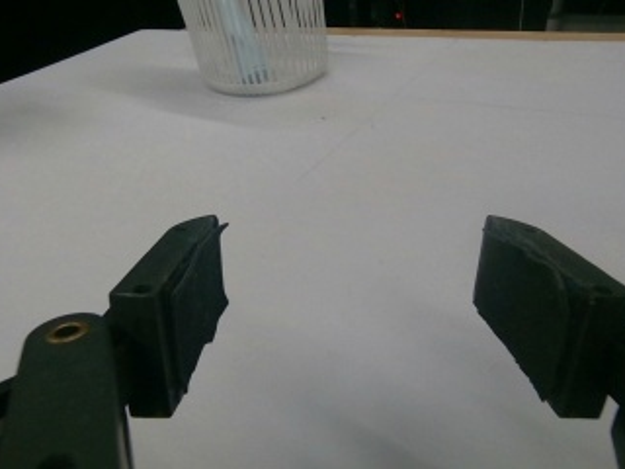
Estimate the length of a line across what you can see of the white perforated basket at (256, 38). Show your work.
Real size ≈ 11.6 cm
Edges: (194, 47), (325, 47)
Size in pixels = 325 - 194 = 131 px
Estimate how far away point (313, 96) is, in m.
0.354
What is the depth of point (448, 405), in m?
0.137
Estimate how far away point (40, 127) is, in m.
0.391
